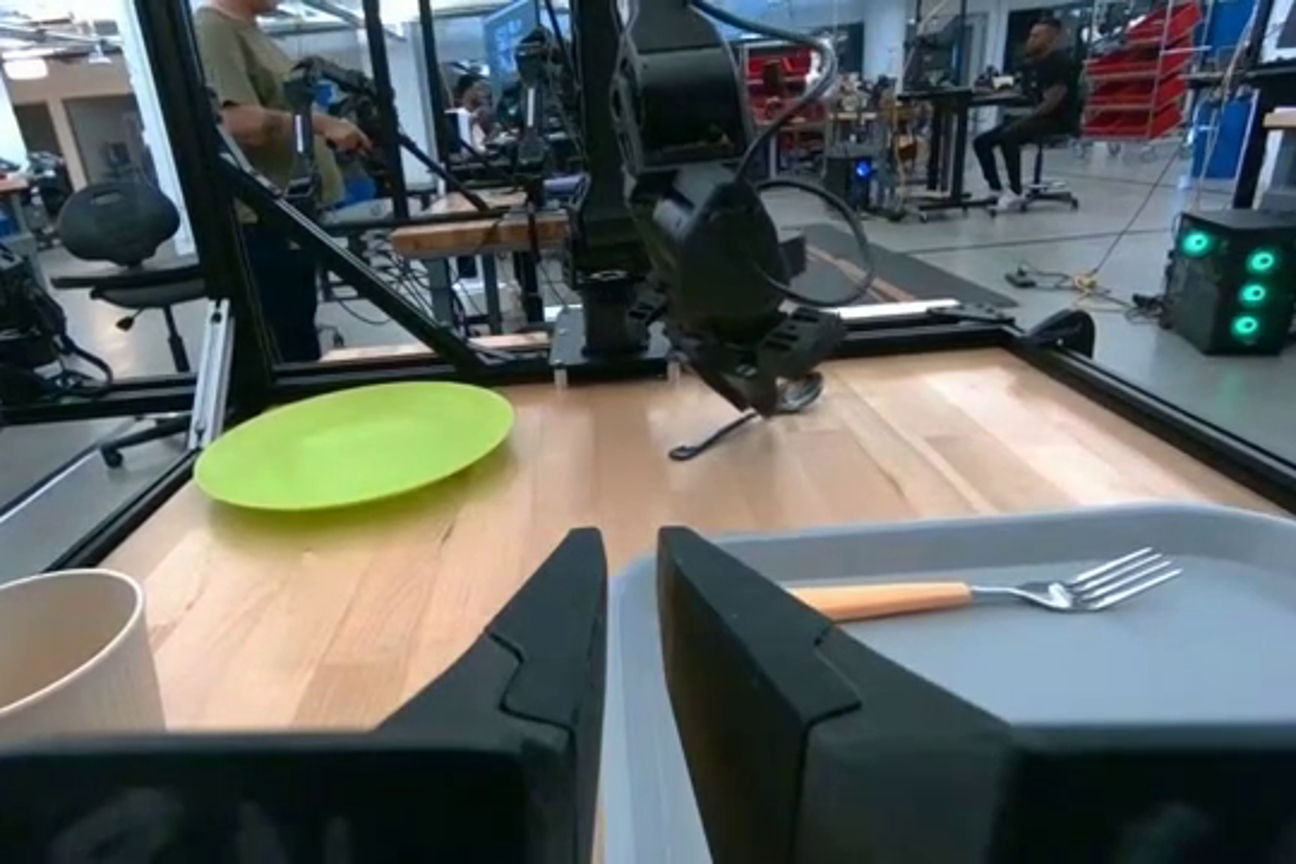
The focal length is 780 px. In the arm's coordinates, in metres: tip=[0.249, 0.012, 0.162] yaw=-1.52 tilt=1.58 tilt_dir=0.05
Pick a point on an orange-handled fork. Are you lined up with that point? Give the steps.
Orange-handled fork: at (1141, 572)
Where the gripper would land if it went straight down: below the image
Error right in the image ~ 0.262 m
Error up in the image ~ 0.242 m
Image right, in the arm's axes = (cos(yaw), sin(yaw)) = (cos(-1.52), sin(-1.52)) = (0.051, -0.999)
Image up, in the arm's axes = (-sin(yaw), cos(yaw)) = (0.999, 0.051)
Move = error right * image right + error up * image up = 0.262 * (0.051, -0.999) + 0.242 * (0.999, 0.051) = (0.255, -0.249) m
New position = tip + move = (0.249, 0.012) + (0.255, -0.249) = (0.504, -0.237) m
Distance to move = sqrt(0.255**2 + (-0.249)**2) = 0.356 m
Lined up (within 0.02 m)? 0.356 >= 0.02, so no
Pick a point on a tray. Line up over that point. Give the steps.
Tray: at (1158, 661)
Where the gripper would land if it went straight down: below the image
Error right in the image ~ 0.226 m
Error up in the image ~ 0.179 m
Image right, in the arm's axes = (cos(yaw), sin(yaw)) = (cos(-1.52), sin(-1.52)) = (0.051, -0.999)
Image up, in the arm's axes = (-sin(yaw), cos(yaw)) = (0.999, 0.051)
Move = error right * image right + error up * image up = 0.226 * (0.051, -0.999) + 0.179 * (0.999, 0.051) = (0.190, -0.217) m
New position = tip + move = (0.249, 0.012) + (0.190, -0.217) = (0.439, -0.205) m
Distance to move = sqrt(0.190**2 + (-0.217)**2) = 0.288 m
Already lined up (within 0.02 m)? 0.288 >= 0.02, so no
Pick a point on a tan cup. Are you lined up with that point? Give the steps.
Tan cup: at (22, 668)
Where the gripper would land if it went straight down: below the image
Error right in the image ~ -0.207 m
Error up in the image ~ 0.123 m
Image right, in the arm's axes = (cos(yaw), sin(yaw)) = (cos(-1.52), sin(-1.52)) = (0.051, -0.999)
Image up, in the arm's axes = (-sin(yaw), cos(yaw)) = (0.999, 0.051)
Move = error right * image right + error up * image up = -0.207 * (0.051, -0.999) + 0.123 * (0.999, 0.051) = (0.112, 0.213) m
New position = tip + move = (0.249, 0.012) + (0.112, 0.213) = (0.361, 0.225) m
Distance to move = sqrt(0.112**2 + 0.213**2) = 0.241 m
Lined up (within 0.02 m)? 0.241 >= 0.02, so no
